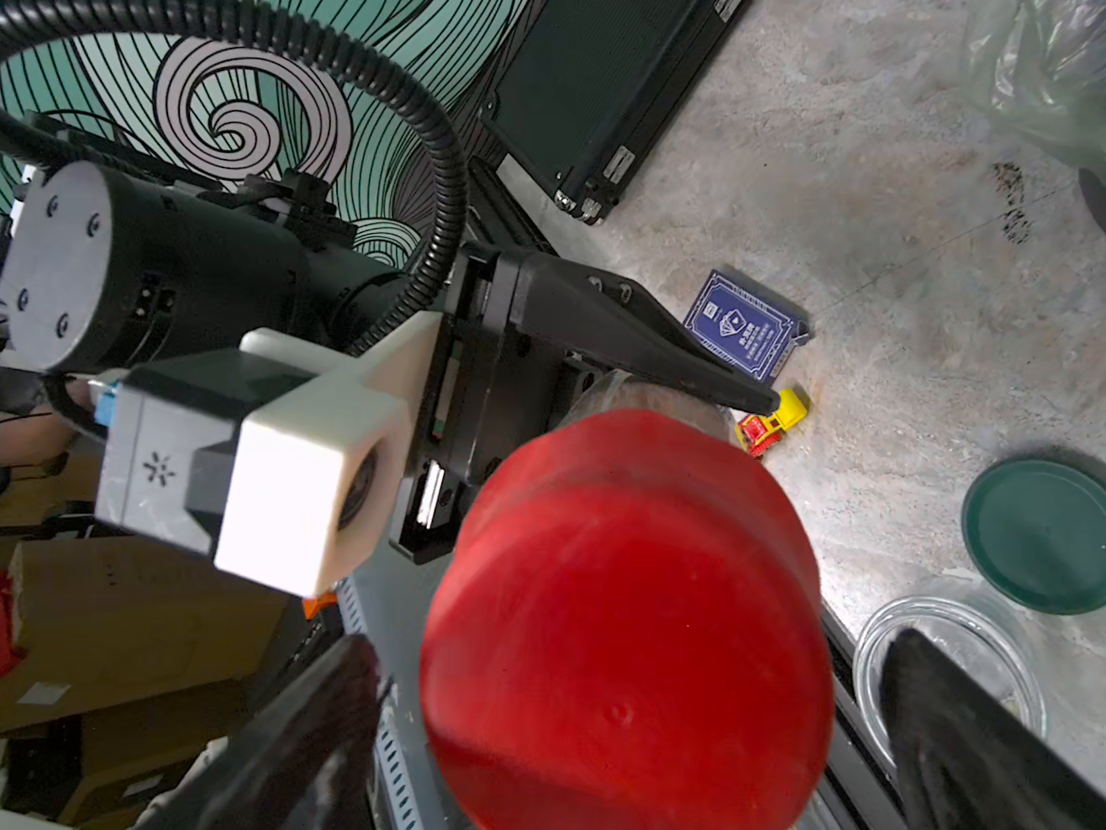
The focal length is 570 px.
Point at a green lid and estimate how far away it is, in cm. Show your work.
Position in the image: (1049, 532)
Edge pixels: (1016, 601), (1080, 471)
Apparent size = √((1080 - 1016)² + (601 - 471)²) = 145 px
True size ≈ 7.8 cm
Depth = focal length × true size / apparent size = 570 × 7.8 / 145 = 30.7 cm
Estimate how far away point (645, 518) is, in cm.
7.7
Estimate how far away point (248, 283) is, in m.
0.182
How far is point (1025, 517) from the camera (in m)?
0.332
